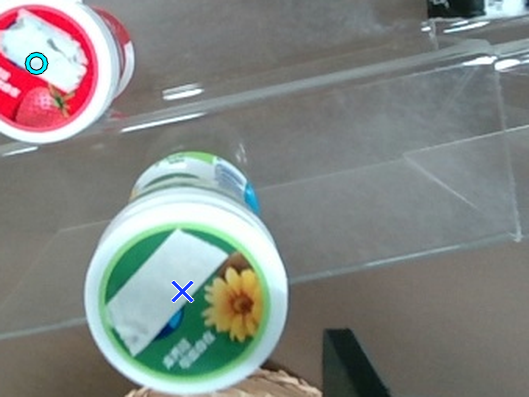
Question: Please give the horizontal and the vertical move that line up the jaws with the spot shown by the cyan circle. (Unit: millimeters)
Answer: left: 44 mm, up: 69 mm

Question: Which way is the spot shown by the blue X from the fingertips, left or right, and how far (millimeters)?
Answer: right: 8 mm

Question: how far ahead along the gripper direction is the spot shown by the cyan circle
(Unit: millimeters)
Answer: 66 mm

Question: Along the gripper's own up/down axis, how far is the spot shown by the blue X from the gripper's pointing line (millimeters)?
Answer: up: 10 mm

